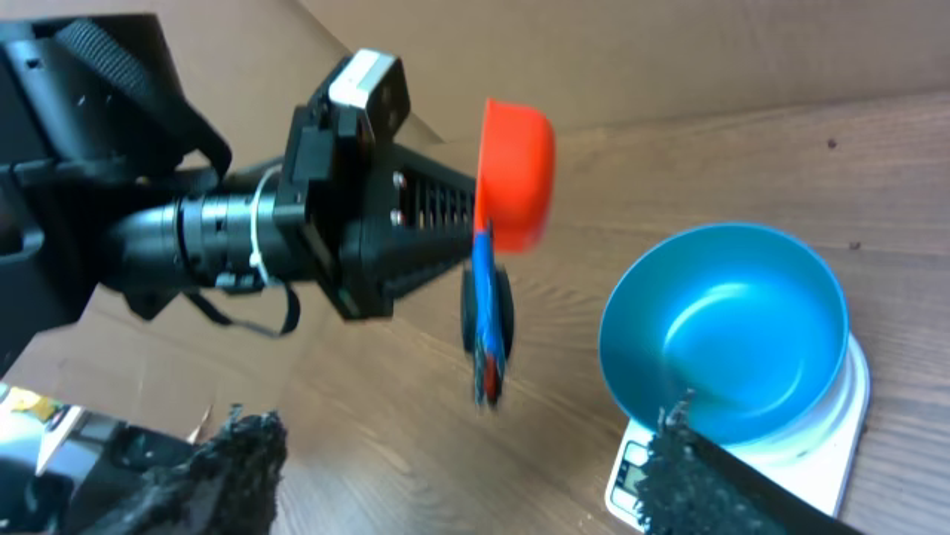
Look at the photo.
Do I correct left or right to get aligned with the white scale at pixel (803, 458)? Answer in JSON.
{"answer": "right"}
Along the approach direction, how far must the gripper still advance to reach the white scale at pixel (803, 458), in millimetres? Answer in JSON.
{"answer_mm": 171}
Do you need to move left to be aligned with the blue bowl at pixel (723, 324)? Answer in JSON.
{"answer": false}
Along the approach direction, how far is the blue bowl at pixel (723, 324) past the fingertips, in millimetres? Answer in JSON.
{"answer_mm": 266}
